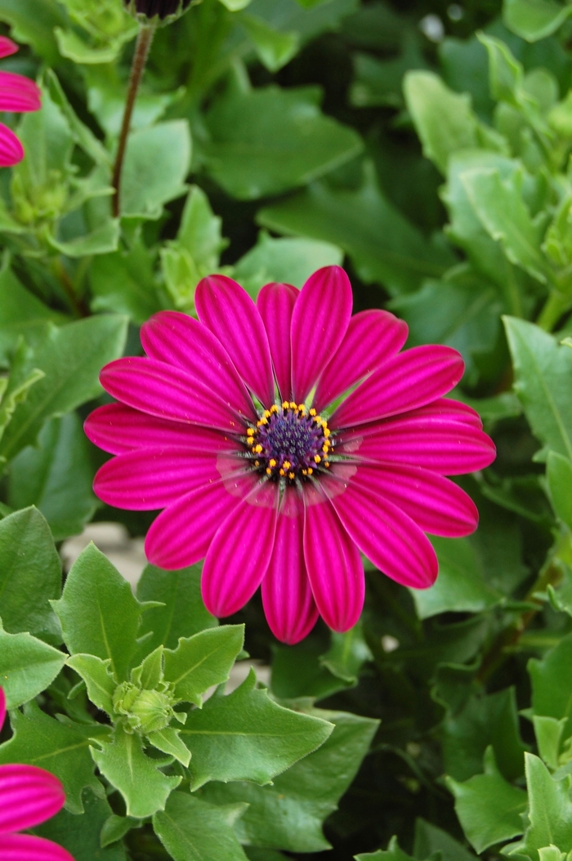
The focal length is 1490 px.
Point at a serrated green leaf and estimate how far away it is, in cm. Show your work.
Pixel: (301, 788)
Endpoints: (242, 840), (377, 723)
Apparent size = sqrt((377 - 242)^2 + (840 - 723)^2) = 179 px
Physical size ≈ 3.0 cm
Distance from the camera = focal length * physical size / apparent size = 1490 * 3.0 / 179 = 25.0 cm
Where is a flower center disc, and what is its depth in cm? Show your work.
Pixel: (289, 443)
Endpoints: (248, 443), (332, 442)
Apparent size = sqrt((332 - 248)^2 + (443 - 442)^2) = 84 px
Physical size ≈ 1.4 cm
Distance from the camera = focal length * physical size / apparent size = 1490 * 1.4 / 84 = 24.8 cm
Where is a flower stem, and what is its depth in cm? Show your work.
Pixel: (130, 105)
Endpoints: (114, 217), (145, 24)
Apparent size = sqrt((145 - 114)^2 + (217 - 24)^2) = 195 px
Physical size ≈ 3.4 cm
Distance from the camera = focal length * physical size / apparent size = 1490 * 3.4 / 195 = 26.0 cm
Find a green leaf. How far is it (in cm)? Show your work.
Pixel: (362, 233)
Endpoints: (267, 207), (444, 270)
Apparent size = sqrt((444 - 267)^2 + (270 - 207)^2) = 188 px
Physical size ≈ 4.4 cm
Distance from the camera = focal length * physical size / apparent size = 1490 * 4.4 / 188 = 34.9 cm
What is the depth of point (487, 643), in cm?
30.1
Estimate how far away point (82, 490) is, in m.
0.281
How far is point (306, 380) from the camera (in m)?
0.252
